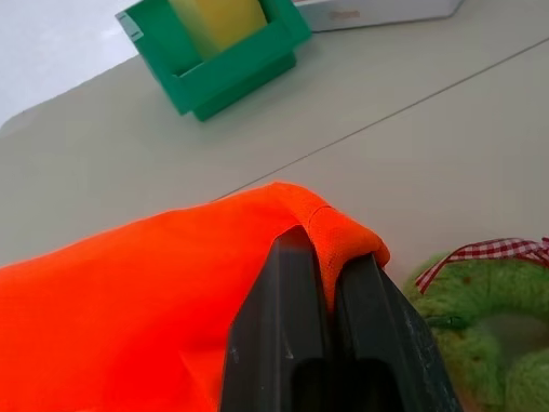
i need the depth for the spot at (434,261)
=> 5.9 inches
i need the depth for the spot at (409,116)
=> 10.0 inches
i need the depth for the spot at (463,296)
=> 5.6 inches
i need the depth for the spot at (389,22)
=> 13.6 inches
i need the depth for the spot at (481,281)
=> 5.6 inches
